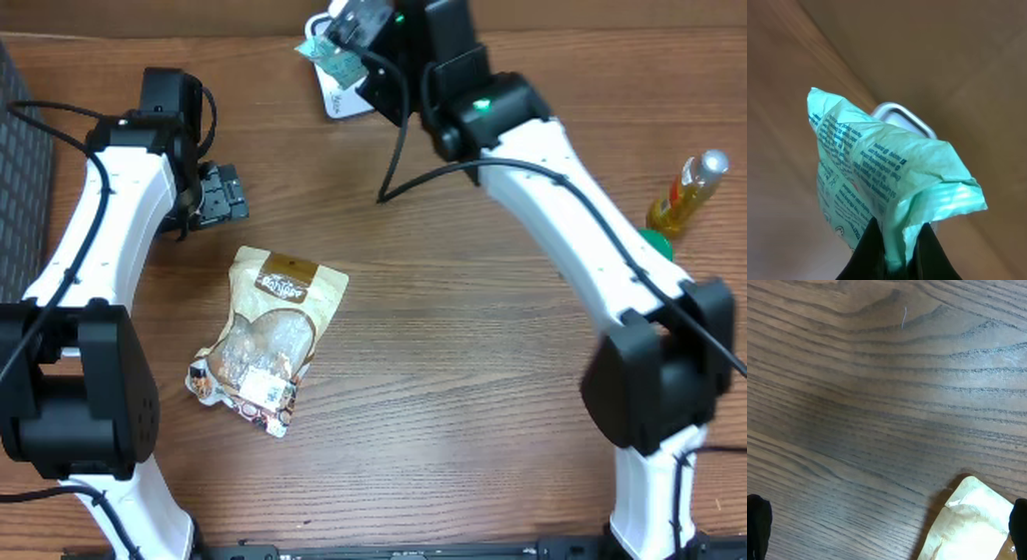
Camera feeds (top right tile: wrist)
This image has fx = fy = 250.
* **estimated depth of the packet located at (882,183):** 9 cm
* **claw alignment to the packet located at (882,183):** 1 cm to the left / 2 cm up
